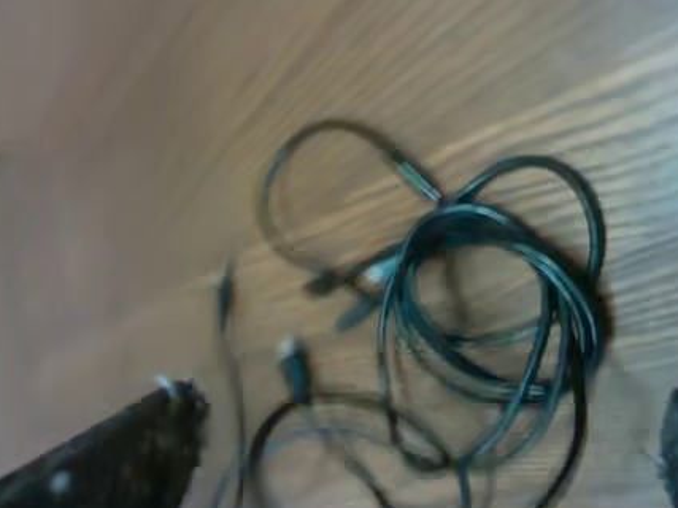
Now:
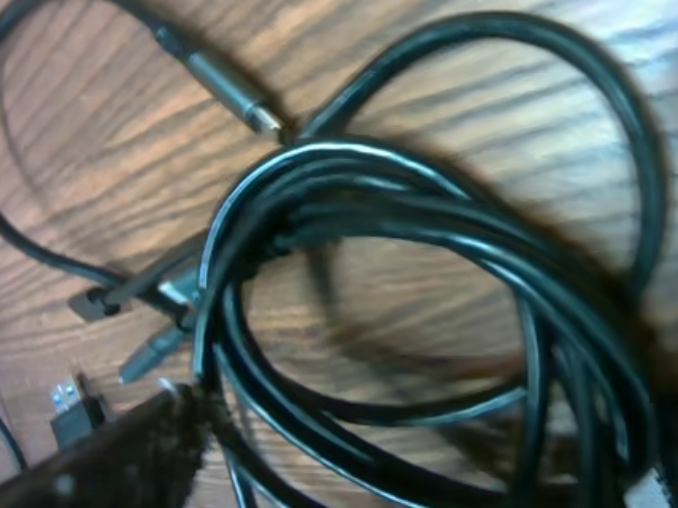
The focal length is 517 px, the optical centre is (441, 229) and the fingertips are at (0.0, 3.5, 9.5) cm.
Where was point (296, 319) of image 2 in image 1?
[435, 297]
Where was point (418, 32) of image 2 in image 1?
[504, 161]
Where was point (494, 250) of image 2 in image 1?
[530, 250]
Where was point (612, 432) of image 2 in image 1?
[578, 338]
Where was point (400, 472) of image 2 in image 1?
[473, 365]
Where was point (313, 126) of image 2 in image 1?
[455, 198]
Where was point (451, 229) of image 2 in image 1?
[512, 241]
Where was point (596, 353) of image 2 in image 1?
[571, 297]
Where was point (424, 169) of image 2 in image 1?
[505, 219]
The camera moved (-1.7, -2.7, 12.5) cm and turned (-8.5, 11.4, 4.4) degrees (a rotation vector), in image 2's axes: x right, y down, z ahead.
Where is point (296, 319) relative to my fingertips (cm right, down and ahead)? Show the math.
In image 1: (435, 297)
Lens distortion: small
Corrected for the turn = (435, 297) rotated by (8.5, -11.4, -4.4) degrees = (333, 225)
Shift in y = 225 − 319 = -94 px
Pixels from centre = 225 − 229 = -4 px
Depth = (focal length × move down − pixels from centre × move ahead) ÷ shift = (517 × (-2.7) − (-4) × 12.5) ÷ (-94) = (-1395.9 − (-50)) ÷ (-94) = -1345.9 ÷ (-94) = 14.3 cm
Right of the camera = (x − centre x) × depth ÷ focal length = (296 − 441) × 14.3 ÷ 517 = -4.0 cm
Down from the camera = (y − centre y) × depth ÷ focal length = (319 − 229) × 14.3 ÷ 517 = 2.5 cm
Offset = (right, down, depth) − fingertips = (-4.0, 2.5, 14.3) − (0.0, 3.5, 9.5) = (-4.0, -1.0, 4.8) cm
Between the fingers? no
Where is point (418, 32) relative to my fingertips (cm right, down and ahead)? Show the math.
In image 1: (504, 161)
Lens distortion: small
Corrected for the turn = (504, 161) rotated by (8.5, -11.4, -4.4) degrees = (392, 80)
Shift in y = 80 − 32 = 48 px
Pixels from centre = 80 − 229 = -149 px
Depth = (focal length × move down − pixels from centre × move ahead) ÷ shift = (517 × (-2.7) − (-149) × 12.5) ÷ 48 = (-1395.9 − (-1862.5)) ÷ 48 = 466.6 ÷ 48 = 9.7 cm
Right of the camera = (x − centre x) × depth ÷ focal length = (418 − 441) × 9.7 ÷ 517 = -0.4 cm
Down from the camera = (y − centre y) × depth ÷ focal length = (32 − 229) × 9.7 ÷ 517 = -3.7 cm
Offset = (right, down, depth) − fingertips = (-0.4, -3.7, 9.7) − (0.0, 3.5, 9.5) = (-0.4, -7.2, 0.2) cm
Between the fingers? no
